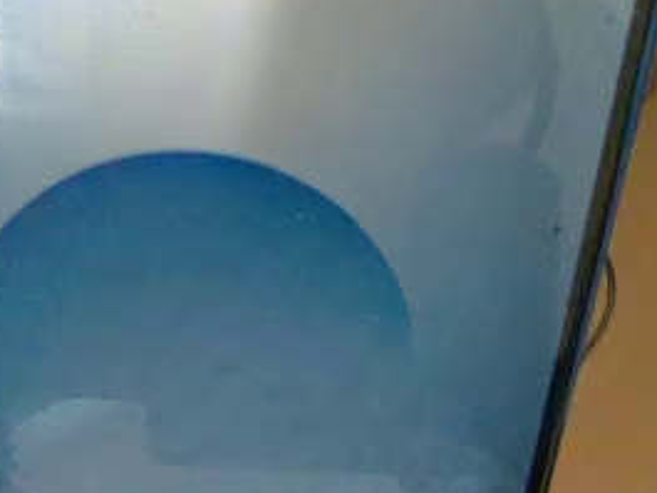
1. Give the depth of the point at <445, 60> relative to the camera. A rough figure will do. Spell it out.
three inches
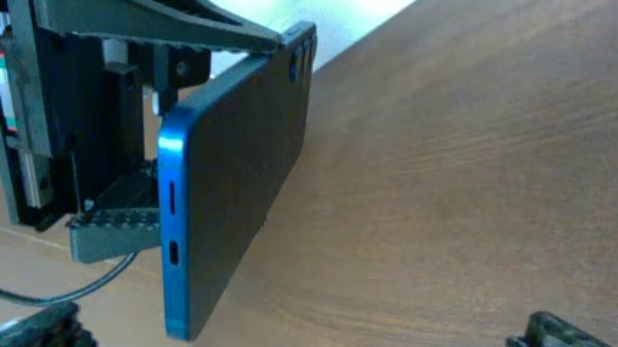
2. Give the depth of the point at <386, 165> relative to the camera. A rough figure will do. Spell it out.
twenty inches
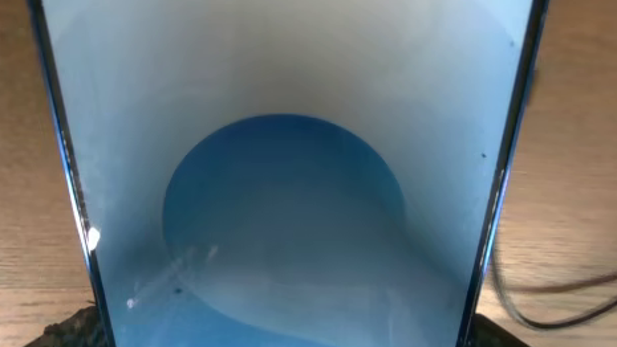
3. Give the depth of the point at <500, 317> relative to the camera. A rough figure will do. Spell it out.
ten inches
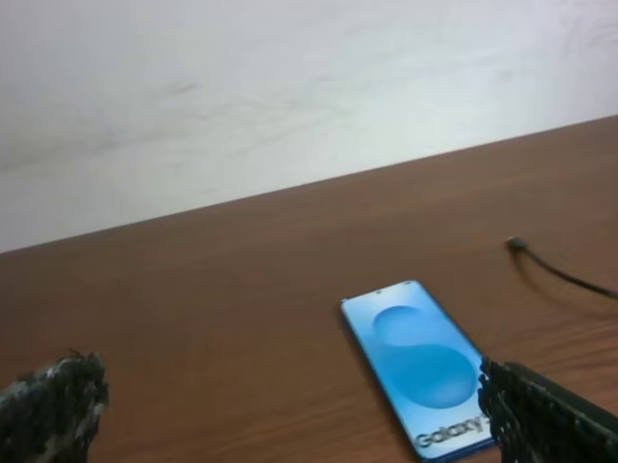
4. Give the depth of the point at <400, 51> relative to the camera. A rough figure will do. Spell it out.
twenty-three inches
